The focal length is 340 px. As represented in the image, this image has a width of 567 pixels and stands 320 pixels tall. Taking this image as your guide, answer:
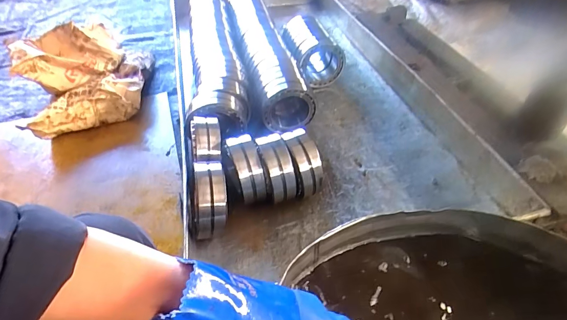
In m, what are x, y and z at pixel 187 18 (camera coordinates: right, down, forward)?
(-0.426, -0.626, 1.523)

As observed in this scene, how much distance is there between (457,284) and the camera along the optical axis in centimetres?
50.1

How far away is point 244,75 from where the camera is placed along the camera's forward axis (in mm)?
1047

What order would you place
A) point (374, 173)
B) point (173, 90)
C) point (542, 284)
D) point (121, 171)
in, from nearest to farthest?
1. point (542, 284)
2. point (374, 173)
3. point (121, 171)
4. point (173, 90)

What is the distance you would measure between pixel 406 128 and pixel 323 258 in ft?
2.034

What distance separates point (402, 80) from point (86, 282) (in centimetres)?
100.9

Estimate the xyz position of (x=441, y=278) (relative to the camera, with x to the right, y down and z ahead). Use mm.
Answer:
(234, 176, 509)

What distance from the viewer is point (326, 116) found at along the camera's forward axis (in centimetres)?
105.4

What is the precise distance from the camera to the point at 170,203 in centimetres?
98.3

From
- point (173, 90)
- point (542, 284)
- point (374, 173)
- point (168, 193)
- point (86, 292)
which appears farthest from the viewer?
point (173, 90)

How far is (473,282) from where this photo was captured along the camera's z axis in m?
0.502

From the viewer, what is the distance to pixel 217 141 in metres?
0.810

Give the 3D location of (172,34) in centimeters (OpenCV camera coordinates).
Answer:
(-58.1, -65.4, 179.2)

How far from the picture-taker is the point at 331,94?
116.1 cm

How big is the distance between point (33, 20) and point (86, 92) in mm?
1120

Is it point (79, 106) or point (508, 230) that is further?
point (79, 106)

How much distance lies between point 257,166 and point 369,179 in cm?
30.0

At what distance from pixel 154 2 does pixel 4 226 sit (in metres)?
2.323

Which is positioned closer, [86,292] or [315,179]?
[86,292]

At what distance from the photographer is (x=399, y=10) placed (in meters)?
1.640

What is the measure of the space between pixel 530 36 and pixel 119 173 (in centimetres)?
180.9

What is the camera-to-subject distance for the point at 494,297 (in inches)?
19.13

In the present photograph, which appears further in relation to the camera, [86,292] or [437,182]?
[437,182]
